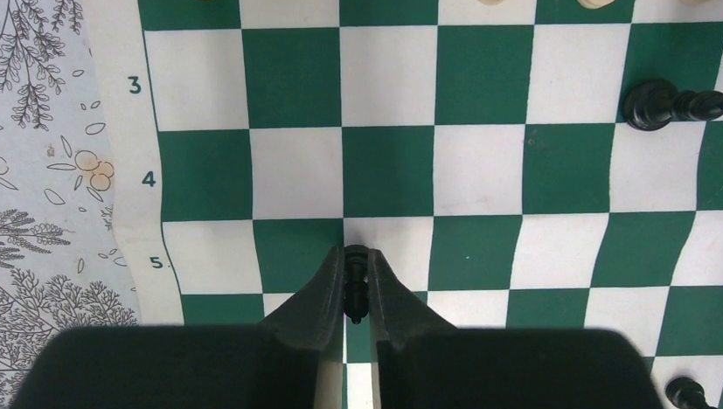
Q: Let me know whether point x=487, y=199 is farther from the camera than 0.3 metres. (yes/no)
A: No
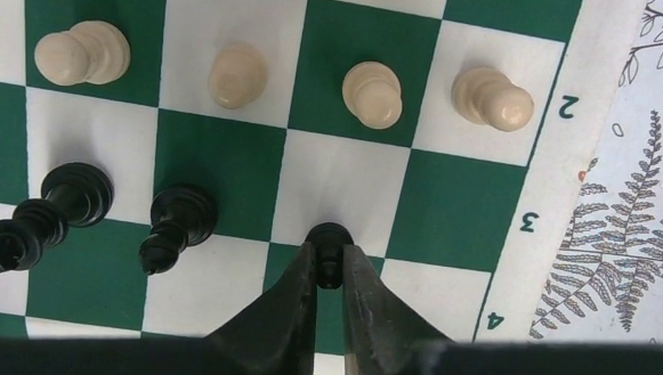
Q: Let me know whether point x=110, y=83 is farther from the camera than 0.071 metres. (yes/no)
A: Yes
